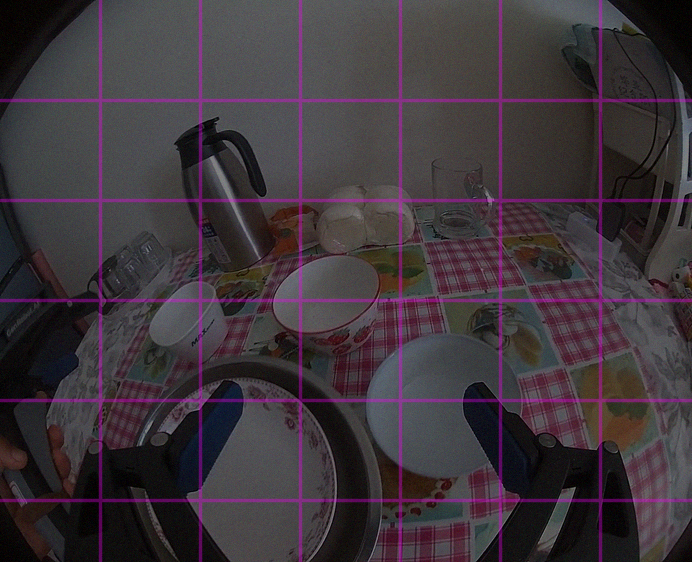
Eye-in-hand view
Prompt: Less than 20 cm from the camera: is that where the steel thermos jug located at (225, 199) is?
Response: no

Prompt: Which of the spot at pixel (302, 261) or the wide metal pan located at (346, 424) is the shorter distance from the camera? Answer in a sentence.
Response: Out of the spot at pixel (302, 261) and the wide metal pan located at (346, 424), closest to the camera is the wide metal pan located at (346, 424).

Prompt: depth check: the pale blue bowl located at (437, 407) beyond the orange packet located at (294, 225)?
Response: no

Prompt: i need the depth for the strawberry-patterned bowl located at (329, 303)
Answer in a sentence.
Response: Looking through the camera, the strawberry-patterned bowl located at (329, 303) is about 32.1 cm away.

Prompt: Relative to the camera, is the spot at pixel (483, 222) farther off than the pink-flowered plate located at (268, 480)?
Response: yes

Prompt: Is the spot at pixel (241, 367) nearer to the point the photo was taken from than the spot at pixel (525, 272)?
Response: yes

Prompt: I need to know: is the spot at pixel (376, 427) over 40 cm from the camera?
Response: no

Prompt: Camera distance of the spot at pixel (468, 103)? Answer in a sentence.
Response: The distance between the lens and the spot at pixel (468, 103) is 35.7 cm.

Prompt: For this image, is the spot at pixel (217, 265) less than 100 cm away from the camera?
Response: yes

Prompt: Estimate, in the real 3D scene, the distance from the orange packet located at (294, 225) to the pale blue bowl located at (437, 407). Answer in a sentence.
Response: distance from the orange packet located at (294, 225) to the pale blue bowl located at (437, 407) is roughly 36.2 cm

